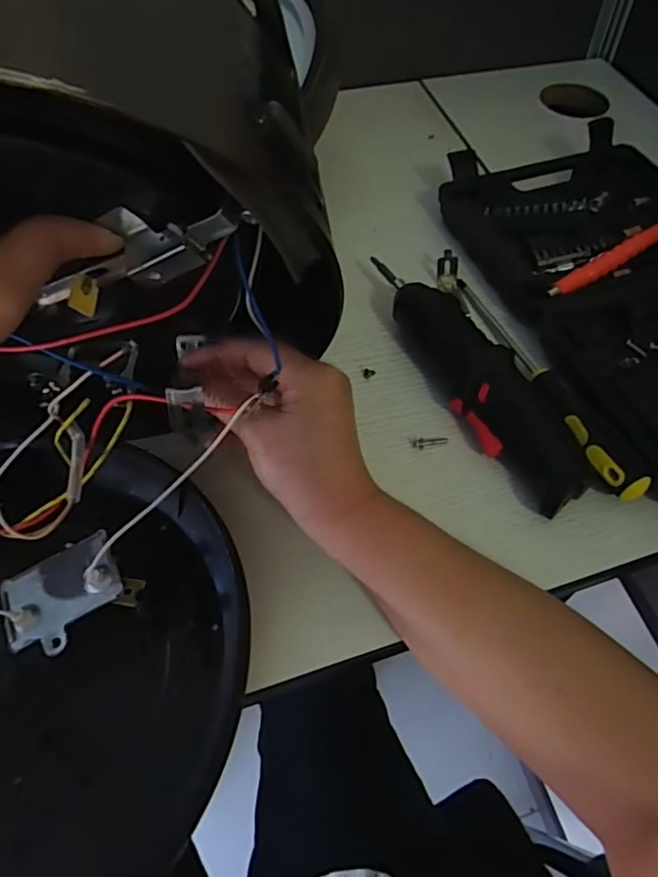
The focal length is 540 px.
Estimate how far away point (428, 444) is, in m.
0.363
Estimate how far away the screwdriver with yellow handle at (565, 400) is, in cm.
38.8
